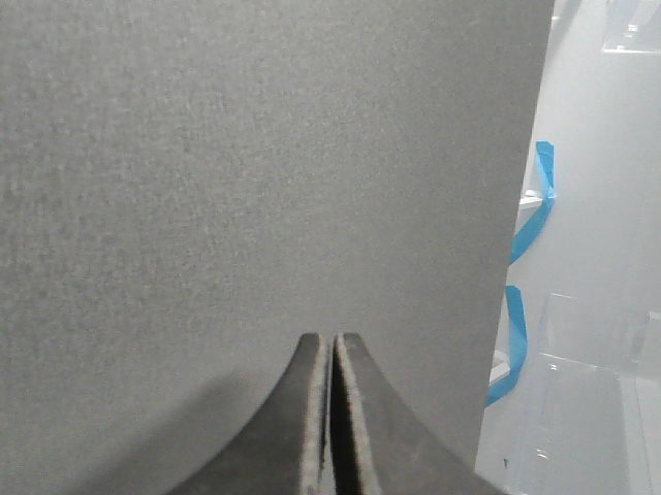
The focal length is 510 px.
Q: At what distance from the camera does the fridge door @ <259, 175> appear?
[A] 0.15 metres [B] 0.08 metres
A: A
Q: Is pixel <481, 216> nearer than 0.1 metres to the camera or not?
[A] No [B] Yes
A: A
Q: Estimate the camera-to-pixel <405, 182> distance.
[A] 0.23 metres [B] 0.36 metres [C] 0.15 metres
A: A
